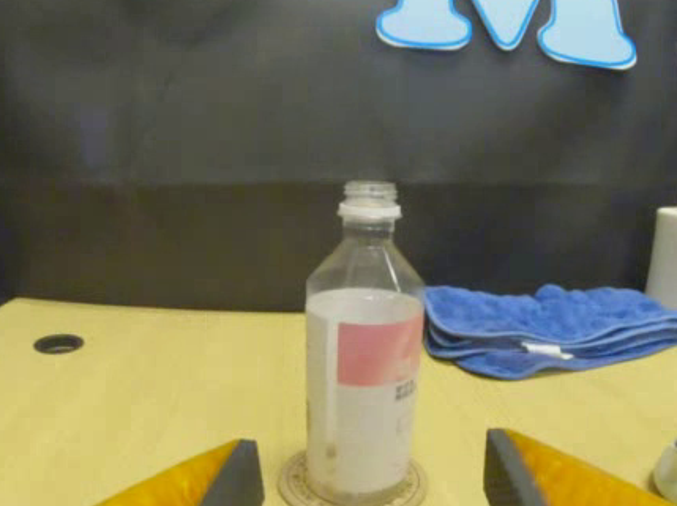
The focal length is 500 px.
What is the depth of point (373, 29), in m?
0.60
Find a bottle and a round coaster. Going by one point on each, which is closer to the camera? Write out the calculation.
Bottle: pixel (362, 300), depth ≈ 23.9 cm
Round coaster: pixel (291, 481), depth ≈ 29.0 cm
Depths: 23.9 < 29.0
Closer: bottle
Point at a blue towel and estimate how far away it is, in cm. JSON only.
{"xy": [508, 336], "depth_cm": 50.3}
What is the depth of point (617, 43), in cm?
64.0
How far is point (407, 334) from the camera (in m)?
0.25
